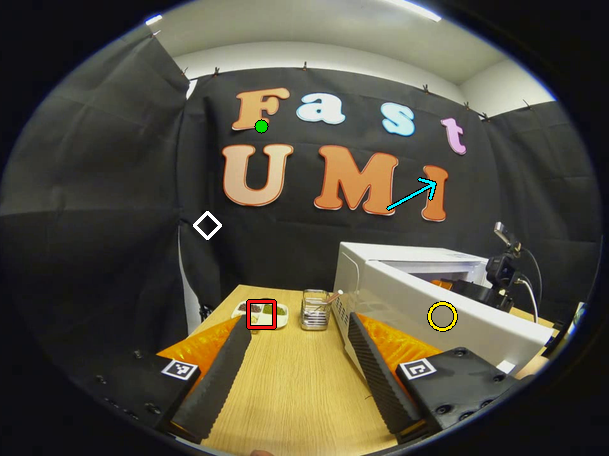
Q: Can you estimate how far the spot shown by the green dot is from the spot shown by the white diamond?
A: 60.3 centimeters
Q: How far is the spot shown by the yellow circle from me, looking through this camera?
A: 16.5 centimeters
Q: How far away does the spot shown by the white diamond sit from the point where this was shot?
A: 90.4 centimeters
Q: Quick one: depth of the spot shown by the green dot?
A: 84.0 centimeters
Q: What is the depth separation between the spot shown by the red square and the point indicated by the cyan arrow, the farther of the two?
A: 33.2 centimeters
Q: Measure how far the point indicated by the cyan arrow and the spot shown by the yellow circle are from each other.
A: 94.8 centimeters
